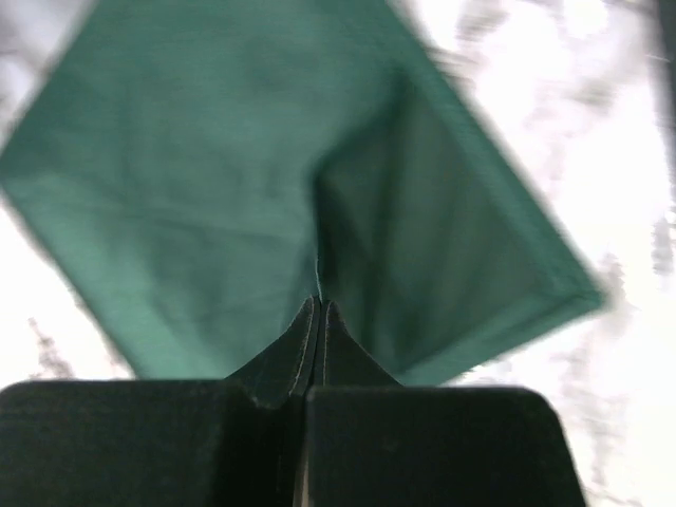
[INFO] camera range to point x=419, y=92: 16.4 centimetres
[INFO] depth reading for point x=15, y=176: 25.1 centimetres
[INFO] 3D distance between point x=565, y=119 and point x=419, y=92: 5.6 centimetres
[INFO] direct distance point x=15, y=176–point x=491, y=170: 27.4 centimetres
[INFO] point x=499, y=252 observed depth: 17.2 centimetres
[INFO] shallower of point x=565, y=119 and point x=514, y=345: point x=565, y=119
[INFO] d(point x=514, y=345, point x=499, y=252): 4.4 centimetres
